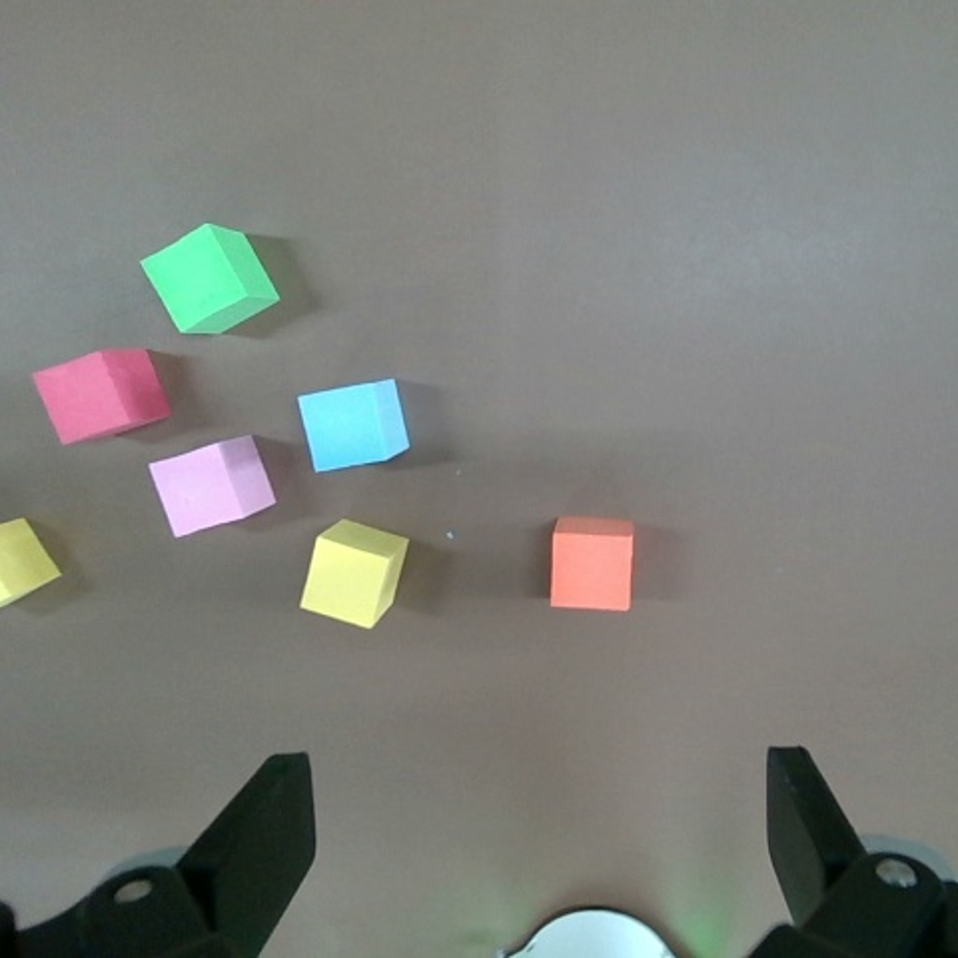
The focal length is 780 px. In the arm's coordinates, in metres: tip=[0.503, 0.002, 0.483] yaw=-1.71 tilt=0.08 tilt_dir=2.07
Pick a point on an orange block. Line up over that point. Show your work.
Orange block: at (589, 547)
Where the gripper would land: (611, 457)
Gap right in the image ~ -0.015 m
Gap up in the image ~ -0.063 m
Image right, in the arm's axes = (cos(yaw), sin(yaw)) = (cos(-1.71), sin(-1.71)) = (-0.139, -0.990)
Image up, in the arm's axes = (-sin(yaw), cos(yaw)) = (0.990, -0.139)
Move = gap right * image right + gap up * image up = -0.015 * (-0.139, -0.990) + (-0.063) * (0.990, -0.139) = (-0.060, 0.024) m
Target = tip + move = (0.503, 0.002) + (-0.060, 0.024) = (0.443, 0.026) m
Distance to move = sqrt((-0.060)**2 + 0.024**2) = 0.065 m
Already lined up (within 0.02 m)? 0.065 >= 0.02, so no
